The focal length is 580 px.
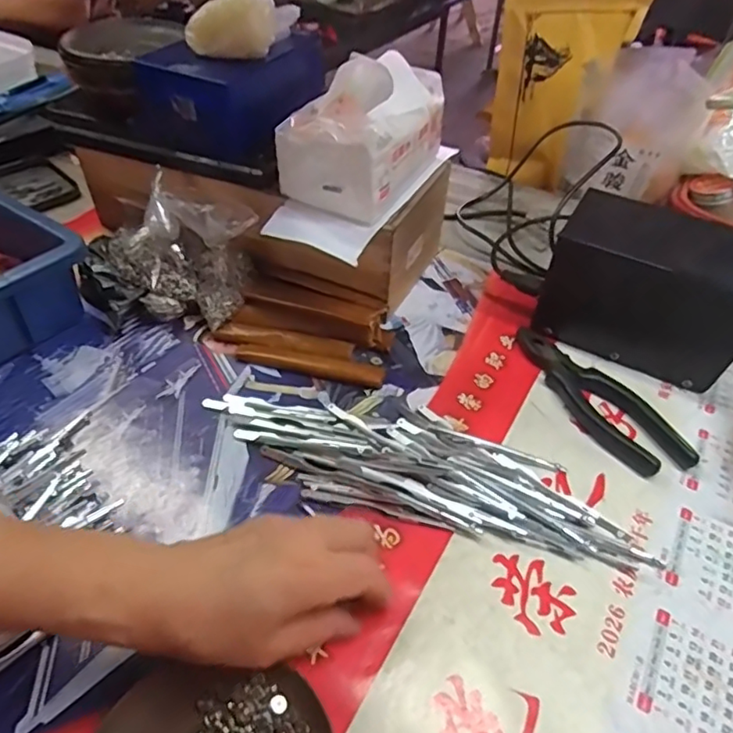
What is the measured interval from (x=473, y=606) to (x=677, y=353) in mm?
277

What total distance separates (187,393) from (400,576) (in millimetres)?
221

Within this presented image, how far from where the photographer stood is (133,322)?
51.0 centimetres

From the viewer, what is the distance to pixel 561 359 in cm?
48.9

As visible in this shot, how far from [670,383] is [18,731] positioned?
0.51 meters

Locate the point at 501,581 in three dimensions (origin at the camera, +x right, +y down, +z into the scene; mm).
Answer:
(84, 133, 361)

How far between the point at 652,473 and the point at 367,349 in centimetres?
23.9

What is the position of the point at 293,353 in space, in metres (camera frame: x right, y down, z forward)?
(-0.062, -0.011, 0.491)

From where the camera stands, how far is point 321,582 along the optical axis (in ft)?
0.93

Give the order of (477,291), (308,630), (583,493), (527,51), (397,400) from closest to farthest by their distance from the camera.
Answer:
1. (308,630)
2. (583,493)
3. (397,400)
4. (477,291)
5. (527,51)

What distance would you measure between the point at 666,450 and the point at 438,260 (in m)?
0.29

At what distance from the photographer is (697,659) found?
335 millimetres

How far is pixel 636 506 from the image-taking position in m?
0.41

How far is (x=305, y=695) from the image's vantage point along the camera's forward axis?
0.979 feet

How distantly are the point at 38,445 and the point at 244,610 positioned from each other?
0.23 m

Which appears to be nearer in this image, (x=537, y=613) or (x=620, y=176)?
(x=537, y=613)

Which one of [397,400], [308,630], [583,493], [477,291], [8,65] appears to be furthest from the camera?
[8,65]

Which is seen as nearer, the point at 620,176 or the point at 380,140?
the point at 380,140

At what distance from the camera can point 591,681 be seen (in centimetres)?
32.2

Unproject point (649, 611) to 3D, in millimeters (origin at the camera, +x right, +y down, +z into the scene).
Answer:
(172, 149, 352)

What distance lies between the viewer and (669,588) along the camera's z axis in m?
0.36

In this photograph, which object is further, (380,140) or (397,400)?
(397,400)

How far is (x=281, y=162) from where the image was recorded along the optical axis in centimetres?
46.6
